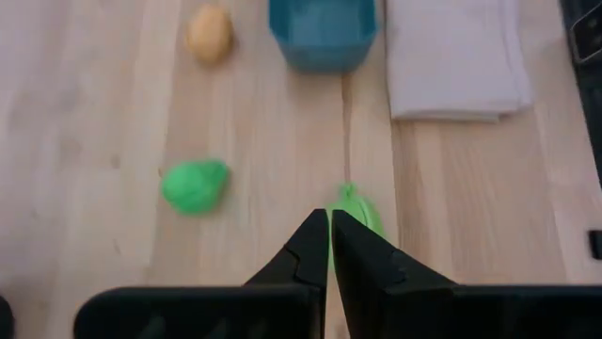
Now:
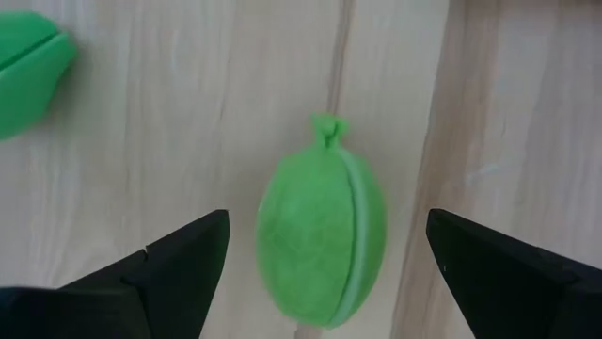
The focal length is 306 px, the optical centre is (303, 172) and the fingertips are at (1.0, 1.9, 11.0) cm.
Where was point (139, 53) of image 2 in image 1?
[255, 172]
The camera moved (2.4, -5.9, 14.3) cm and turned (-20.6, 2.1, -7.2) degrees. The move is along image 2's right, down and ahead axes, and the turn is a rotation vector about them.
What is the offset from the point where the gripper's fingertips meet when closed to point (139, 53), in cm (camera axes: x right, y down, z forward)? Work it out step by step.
Match in image 1: (255, 172)
Lens distortion: small
With the camera's turn undone = (255, 172) rotated by (20.6, -2.1, 7.2) degrees = (247, 49)
Shift in x = 247 - 139 = 108 px
Pixels from centre = 247 - 303 = -56 px
Depth = (focal length × move right - pixels from centre × move ahead) / shift = (306 × 2.4 - (-56) × 14.3) / 108 = (734.4 - (-800.8)) / 108 = 1535.2 / 108 = 14.2 cm
Right of the camera = (x - centre x) × depth / focal length = (139 - 303) × 14.2 / 306 = -7.6 cm
Down from the camera = (y - centre y) × depth / focal length = (53 - 172) × 14.2 / 306 = -5.5 cm
From the fingertips = (right, down, depth) - fingertips = (-7.6, -5.5, 14.2) - (1.0, 1.9, 11.0) = (-8.6, -7.4, 3.2) cm
Between the fingers? no
